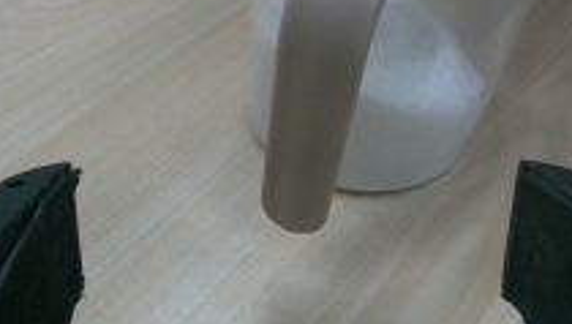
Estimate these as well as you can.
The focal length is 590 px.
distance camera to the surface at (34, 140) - 19.6 cm
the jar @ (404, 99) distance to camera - 16.1 cm
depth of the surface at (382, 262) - 17.5 cm
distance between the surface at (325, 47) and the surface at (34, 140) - 12.4 cm
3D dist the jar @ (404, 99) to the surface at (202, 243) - 7.1 cm
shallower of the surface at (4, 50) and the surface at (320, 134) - the surface at (320, 134)
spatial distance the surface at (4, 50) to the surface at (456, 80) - 16.9 cm
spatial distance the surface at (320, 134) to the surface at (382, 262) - 6.2 cm
